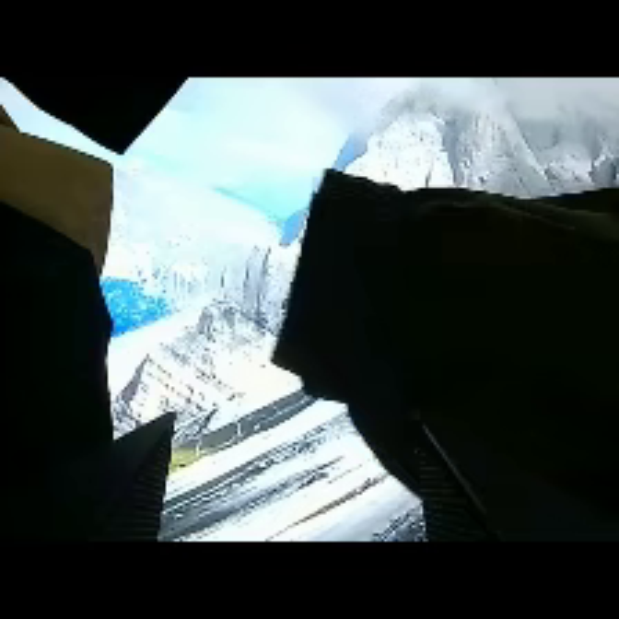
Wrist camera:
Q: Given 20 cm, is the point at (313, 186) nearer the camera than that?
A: No.
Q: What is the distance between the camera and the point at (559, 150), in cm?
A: 52.6 cm.
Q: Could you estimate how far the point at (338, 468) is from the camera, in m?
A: 0.473 m.
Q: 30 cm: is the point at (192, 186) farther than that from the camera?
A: Yes.
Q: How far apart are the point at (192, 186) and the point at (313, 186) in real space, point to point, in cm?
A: 9.2 cm.
